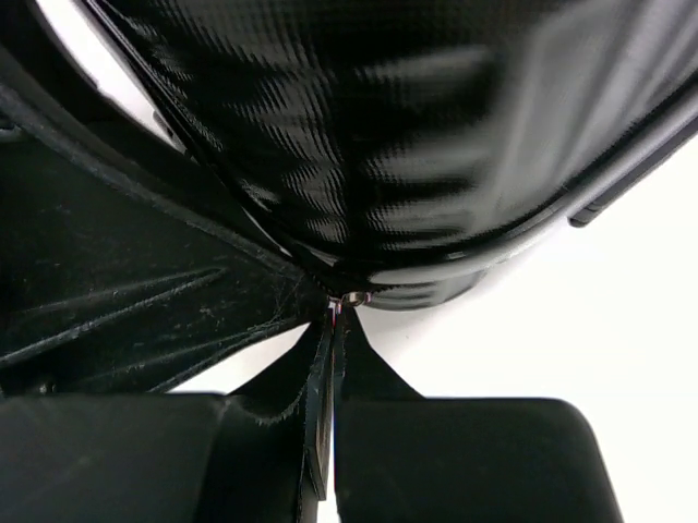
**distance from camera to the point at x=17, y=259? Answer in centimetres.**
Around 8.6 cm.

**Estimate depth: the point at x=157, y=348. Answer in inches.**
Around 4.2 in.

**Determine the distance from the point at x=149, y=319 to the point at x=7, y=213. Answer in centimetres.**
The distance is about 3.7 cm.

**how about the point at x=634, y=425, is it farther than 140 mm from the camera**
Yep.

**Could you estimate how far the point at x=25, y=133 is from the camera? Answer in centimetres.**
About 7.8 cm.

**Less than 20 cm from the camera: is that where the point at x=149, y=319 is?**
Yep.

